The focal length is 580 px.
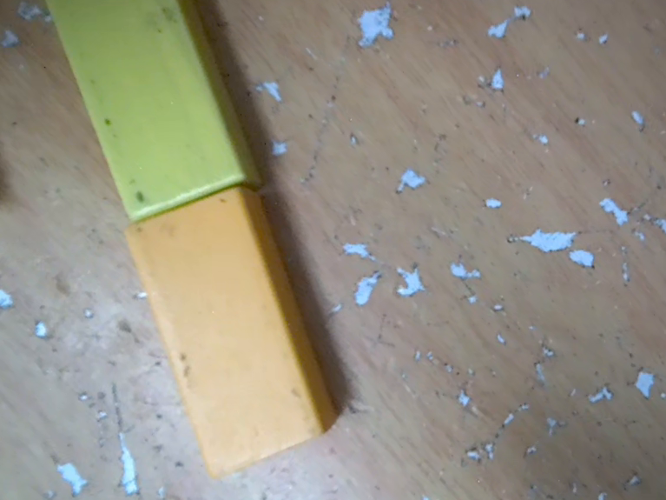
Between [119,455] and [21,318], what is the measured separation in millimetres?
41

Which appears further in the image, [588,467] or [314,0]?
[314,0]

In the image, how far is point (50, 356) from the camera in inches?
6.85

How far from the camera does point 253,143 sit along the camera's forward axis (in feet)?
0.550

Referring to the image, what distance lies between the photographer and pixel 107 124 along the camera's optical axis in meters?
0.160

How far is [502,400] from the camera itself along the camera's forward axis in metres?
0.151

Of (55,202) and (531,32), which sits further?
(55,202)

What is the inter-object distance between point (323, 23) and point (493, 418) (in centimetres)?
11.0

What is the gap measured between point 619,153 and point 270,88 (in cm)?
9.6

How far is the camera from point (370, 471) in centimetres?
15.7

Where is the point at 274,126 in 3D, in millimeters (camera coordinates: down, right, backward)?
(-30, -13, -167)

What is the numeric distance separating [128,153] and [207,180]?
0.75 inches

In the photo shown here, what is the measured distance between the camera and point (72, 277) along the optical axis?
17.4 centimetres

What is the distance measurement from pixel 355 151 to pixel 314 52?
27mm

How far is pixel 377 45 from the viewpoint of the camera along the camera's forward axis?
0.535 feet

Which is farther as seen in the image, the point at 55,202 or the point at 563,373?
the point at 55,202

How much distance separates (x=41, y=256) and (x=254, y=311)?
0.203 ft

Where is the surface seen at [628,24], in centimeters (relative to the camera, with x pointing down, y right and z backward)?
(-5.9, 8.2, -15.1)

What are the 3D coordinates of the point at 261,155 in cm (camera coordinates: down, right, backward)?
(-2.3, -1.7, -16.7)

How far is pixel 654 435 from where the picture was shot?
0.143 meters

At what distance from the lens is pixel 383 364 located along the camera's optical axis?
158 mm
